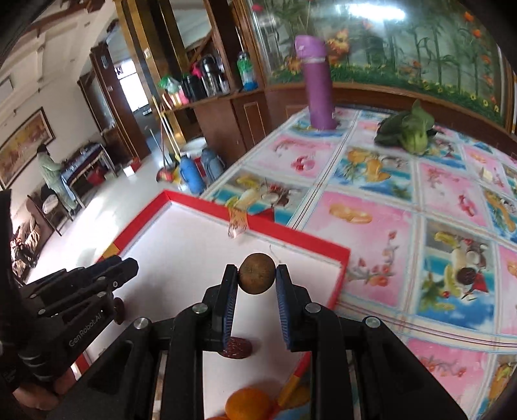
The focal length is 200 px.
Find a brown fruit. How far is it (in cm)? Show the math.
Position in the image: (257, 270)
Edge pixels: (257, 253), (257, 294)
Size in pixels = 294 - 253 = 41 px
True size ≈ 2.5 cm
Depth = focal length * true size / size in pixels = 200 * 2.5 / 41 = 12.2 cm
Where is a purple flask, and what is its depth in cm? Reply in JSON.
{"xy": [311, 51], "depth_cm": 28.3}
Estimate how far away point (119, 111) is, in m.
2.43
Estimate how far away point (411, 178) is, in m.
0.23
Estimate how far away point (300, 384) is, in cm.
11.1
